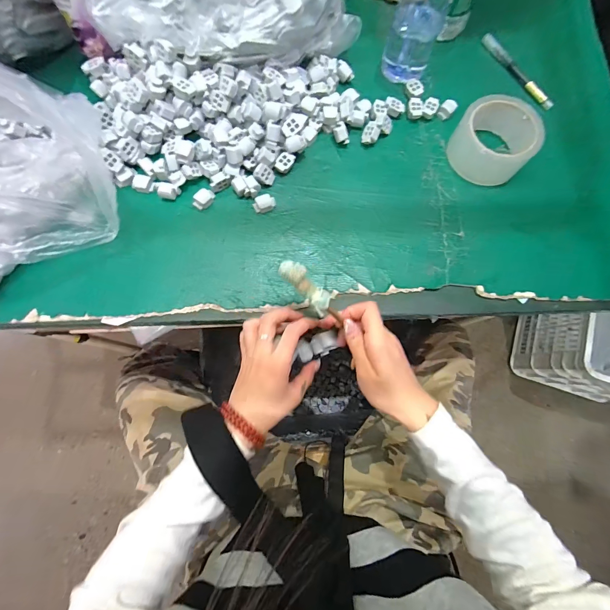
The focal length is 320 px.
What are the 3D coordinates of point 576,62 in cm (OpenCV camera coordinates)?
(40.0, -35.6, 47.7)

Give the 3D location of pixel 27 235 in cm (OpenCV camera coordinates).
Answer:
(-29.2, -7.3, 34.1)

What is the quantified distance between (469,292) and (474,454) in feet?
0.601

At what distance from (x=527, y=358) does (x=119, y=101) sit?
4.269ft

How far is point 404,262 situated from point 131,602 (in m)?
0.433

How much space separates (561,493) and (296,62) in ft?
5.265

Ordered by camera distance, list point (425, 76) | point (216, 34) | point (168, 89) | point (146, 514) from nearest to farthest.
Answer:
point (146, 514) → point (216, 34) → point (168, 89) → point (425, 76)

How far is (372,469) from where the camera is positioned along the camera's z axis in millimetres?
510

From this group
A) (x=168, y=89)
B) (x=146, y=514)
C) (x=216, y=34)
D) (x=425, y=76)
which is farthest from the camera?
(x=425, y=76)

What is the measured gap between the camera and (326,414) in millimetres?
1096

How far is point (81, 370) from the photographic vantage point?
1.146m

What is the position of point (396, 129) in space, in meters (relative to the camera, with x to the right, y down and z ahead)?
(0.125, -0.239, 0.443)

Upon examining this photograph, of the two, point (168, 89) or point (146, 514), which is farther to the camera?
point (168, 89)

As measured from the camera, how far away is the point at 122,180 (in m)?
0.403

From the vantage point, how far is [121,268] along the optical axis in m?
0.421

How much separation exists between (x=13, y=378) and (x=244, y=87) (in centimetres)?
147.6

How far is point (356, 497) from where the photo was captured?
0.450 meters

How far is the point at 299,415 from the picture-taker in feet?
3.587

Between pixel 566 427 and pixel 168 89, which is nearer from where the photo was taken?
pixel 168 89

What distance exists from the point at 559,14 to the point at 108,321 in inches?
30.38

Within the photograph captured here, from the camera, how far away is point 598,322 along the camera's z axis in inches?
35.12

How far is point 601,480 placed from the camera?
115.3cm
